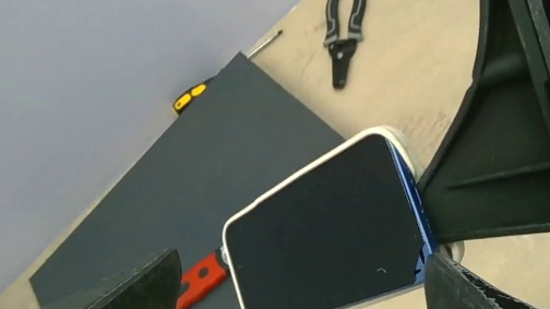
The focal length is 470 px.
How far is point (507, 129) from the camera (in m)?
0.180
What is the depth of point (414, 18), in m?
0.609
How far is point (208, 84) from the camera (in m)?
0.655
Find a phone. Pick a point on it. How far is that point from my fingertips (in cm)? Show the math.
Where the fingertips would meet: at (300, 260), depth: about 14.8 cm
Phone: at (325, 234), depth: about 23.5 cm
Forward = object depth - fingertip depth = 23.5 - 14.8 = 8.7 cm
Right of the fingertips: about 0.8 cm
Down from the fingertips: about 0.1 cm
Straight-line distance = sqrt(forward^2 + right^2 + down^2) = sqrt(8.7^2 + 0.8^2 + 0.1^2) = 8.7 cm
